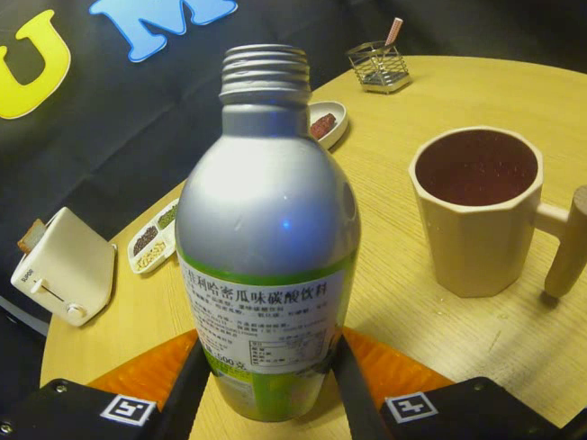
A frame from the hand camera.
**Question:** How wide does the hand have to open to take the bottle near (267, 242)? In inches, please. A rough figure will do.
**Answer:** 2

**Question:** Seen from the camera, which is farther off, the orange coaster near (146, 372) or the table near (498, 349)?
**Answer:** table

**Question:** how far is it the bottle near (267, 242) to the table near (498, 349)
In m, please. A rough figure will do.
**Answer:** 0.20

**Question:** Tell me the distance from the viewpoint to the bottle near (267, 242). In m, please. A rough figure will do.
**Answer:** 0.08

